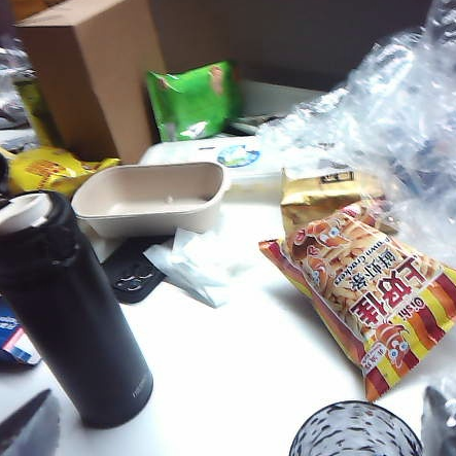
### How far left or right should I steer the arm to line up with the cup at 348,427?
47 mm to the right

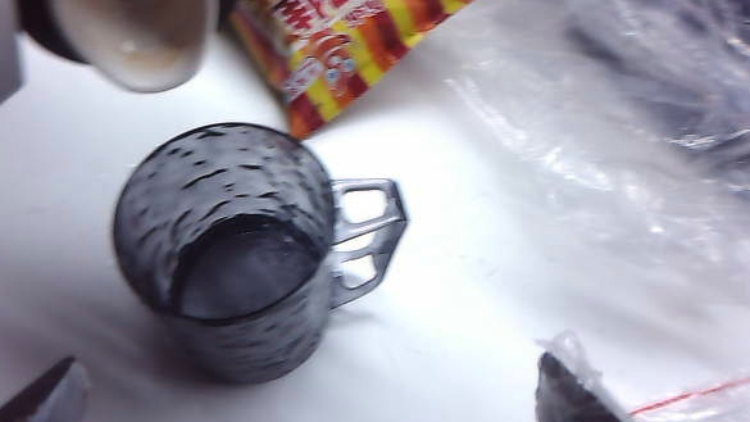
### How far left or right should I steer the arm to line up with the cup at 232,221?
57 mm to the left

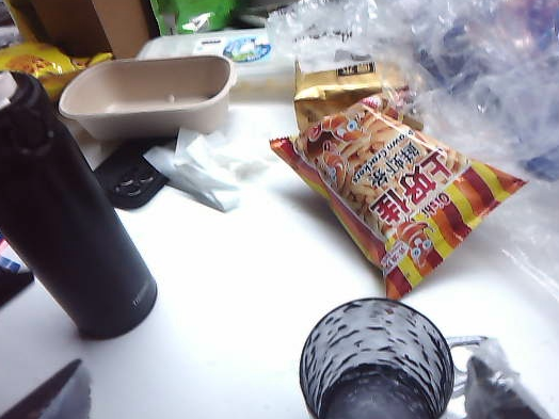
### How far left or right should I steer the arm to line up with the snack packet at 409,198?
70 mm to the right

